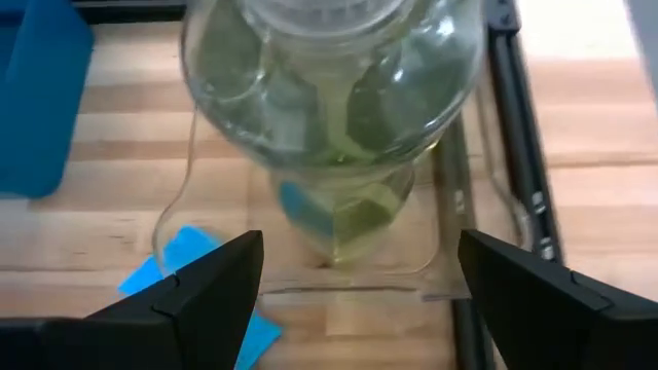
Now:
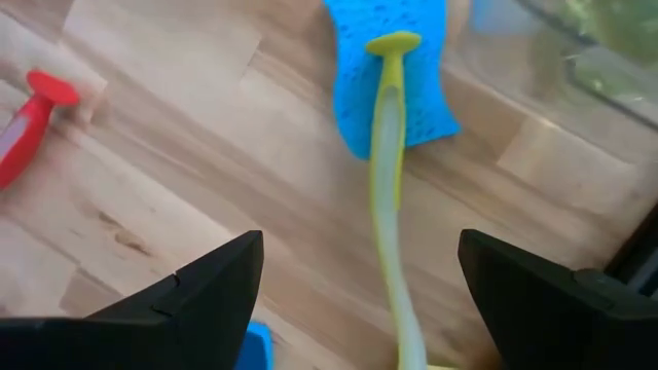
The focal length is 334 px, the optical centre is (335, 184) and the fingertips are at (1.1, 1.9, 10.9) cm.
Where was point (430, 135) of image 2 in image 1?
[258, 350]
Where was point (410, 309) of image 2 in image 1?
out of view
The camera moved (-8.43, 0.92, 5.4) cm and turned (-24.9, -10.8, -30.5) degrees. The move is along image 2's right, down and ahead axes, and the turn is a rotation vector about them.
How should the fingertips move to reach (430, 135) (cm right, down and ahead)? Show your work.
Same point in image 1: (258, 350)
Lens distortion: small
With the camera's turn undone = (258, 350) rotated by (24.9, 10.8, 30.5) degrees = (295, 158)
Shift in x = 295 - 430 = -135 px
Pixels from centre = 295 - 335 = -40 px
Depth = (focal length × move right - pixels from centre × move ahead) / shift = (334 × (-8.43) - (-40) × 5.4) / (-135) = (-2815.62 - (-216)) / (-135) = -2599.62 / (-135) = 19.3 cm
Right of the camera = (x - centre x) × depth / focal length = (430 - 335) × 19.3 / 334 = 5.5 cm
Down from the camera = (y - centre y) × depth / focal length = (135 - 184) × 19.3 / 334 = -2.8 cm
Offset = (right, down, depth) - fingertips = (5.5, -2.8, 19.3) - (1.1, 1.9, 10.9) = (4.4, -4.7, 8.4) cm
If I closed now, would that point be between the fingertips? no
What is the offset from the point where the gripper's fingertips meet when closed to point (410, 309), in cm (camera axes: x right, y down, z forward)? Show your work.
Same point in image 1: out of view, so can't triangulate
Depth by eye ≈ 19.3 cm
Right of the camera = (x - centre x) × depth / focal length = (410 - 335) × 19.3 / 334 = 4.3 cm
Down from the camera = (y - centre y) × depth / focal length = (309 - 184) × 19.3 / 334 = 7.2 cm
Offset = (right, down, depth) - fingertips = (4.3, 7.2, 19.3) - (1.1, 1.9, 10.9) = (3.2, 5.3, 8.4) cm
If I closed now, would that point be between the fingertips? no
